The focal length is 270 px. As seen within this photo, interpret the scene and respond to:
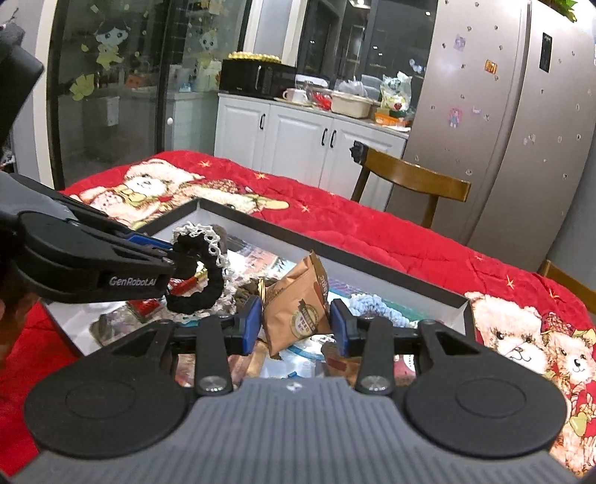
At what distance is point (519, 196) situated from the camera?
95.3cm

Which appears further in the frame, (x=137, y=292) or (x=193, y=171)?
(x=193, y=171)

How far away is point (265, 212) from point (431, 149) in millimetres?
1010

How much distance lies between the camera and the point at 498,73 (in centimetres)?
78.2

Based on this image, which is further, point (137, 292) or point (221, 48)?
point (221, 48)

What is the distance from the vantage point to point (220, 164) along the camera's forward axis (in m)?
0.53

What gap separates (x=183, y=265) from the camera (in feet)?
0.65

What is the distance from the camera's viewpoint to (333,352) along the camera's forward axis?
176 mm

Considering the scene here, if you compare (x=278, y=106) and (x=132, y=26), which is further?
(x=278, y=106)

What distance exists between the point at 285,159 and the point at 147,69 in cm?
110.7

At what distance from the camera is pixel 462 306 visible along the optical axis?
9.24 inches

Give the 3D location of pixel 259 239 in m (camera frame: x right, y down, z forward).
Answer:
(-0.038, 0.003, 0.298)

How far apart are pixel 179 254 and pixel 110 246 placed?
0.304 ft

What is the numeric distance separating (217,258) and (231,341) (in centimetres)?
11.0

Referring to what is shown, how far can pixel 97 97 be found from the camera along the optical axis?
110.0 cm

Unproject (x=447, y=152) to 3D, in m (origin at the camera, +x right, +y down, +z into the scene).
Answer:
(0.674, -0.372, 1.051)

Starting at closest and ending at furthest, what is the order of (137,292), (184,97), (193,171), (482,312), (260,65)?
(137,292), (482,312), (193,171), (260,65), (184,97)

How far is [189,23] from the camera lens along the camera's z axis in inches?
53.24

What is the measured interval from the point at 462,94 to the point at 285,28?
1.55 metres

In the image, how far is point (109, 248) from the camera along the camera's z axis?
0.325 feet

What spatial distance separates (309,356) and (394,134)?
4.981ft

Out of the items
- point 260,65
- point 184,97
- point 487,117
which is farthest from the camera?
point 184,97

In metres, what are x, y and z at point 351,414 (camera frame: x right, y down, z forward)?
(0.011, 0.035, 0.046)
